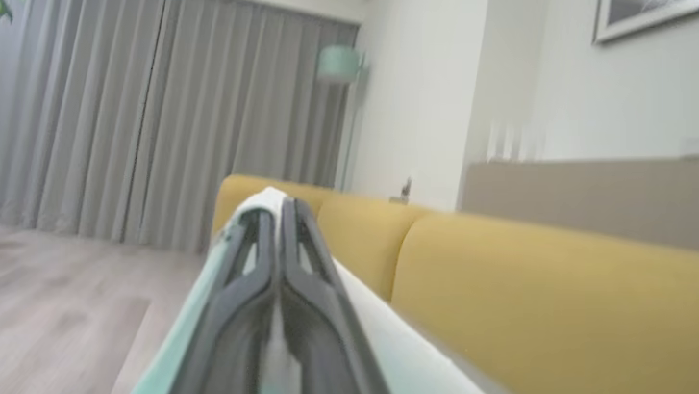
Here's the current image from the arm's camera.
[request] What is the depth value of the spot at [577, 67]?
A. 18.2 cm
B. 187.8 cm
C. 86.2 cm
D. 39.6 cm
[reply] B. 187.8 cm
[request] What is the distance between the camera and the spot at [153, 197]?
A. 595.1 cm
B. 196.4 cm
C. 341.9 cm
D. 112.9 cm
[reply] C. 341.9 cm
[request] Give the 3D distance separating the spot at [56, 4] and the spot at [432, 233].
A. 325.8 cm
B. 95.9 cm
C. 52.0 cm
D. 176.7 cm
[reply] A. 325.8 cm
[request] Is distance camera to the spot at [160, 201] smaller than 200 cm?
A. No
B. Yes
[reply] A. No
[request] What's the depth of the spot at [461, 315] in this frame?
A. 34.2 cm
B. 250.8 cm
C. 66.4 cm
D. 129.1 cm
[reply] D. 129.1 cm
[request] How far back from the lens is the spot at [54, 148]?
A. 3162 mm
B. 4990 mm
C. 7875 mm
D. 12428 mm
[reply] A. 3162 mm
